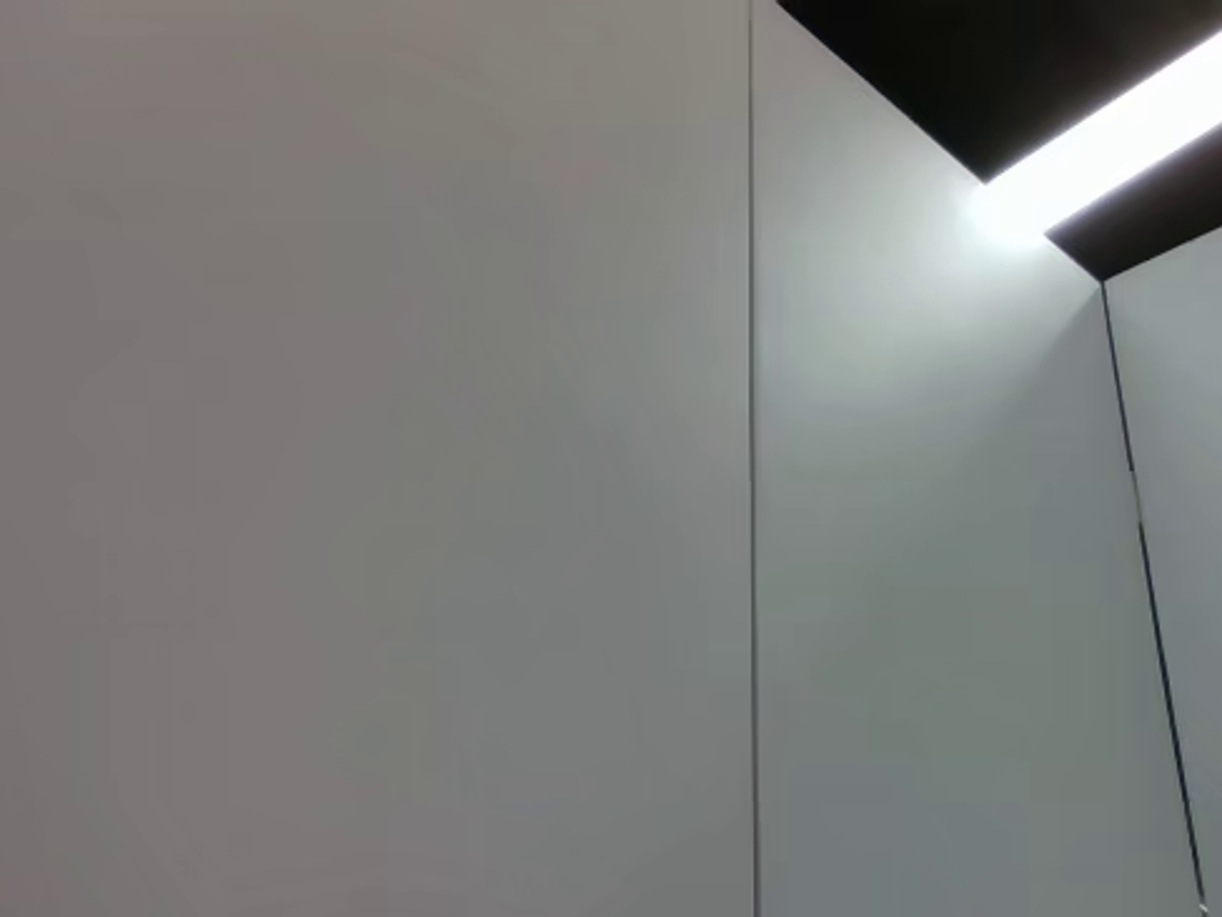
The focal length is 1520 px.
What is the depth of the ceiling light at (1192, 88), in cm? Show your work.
Real span ≈ 14.2 cm
Endpoints: (1175, 60), (1216, 126)
Span in the image = sqrt((1216 - 1175)^2 + (126 - 60)^2) = 78 px
Depth = focal length * real span / span in the image = 1520 * 14.2 / 78 = 276.7 cm
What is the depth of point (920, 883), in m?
0.782
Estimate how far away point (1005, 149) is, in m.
3.121
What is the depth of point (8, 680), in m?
0.467
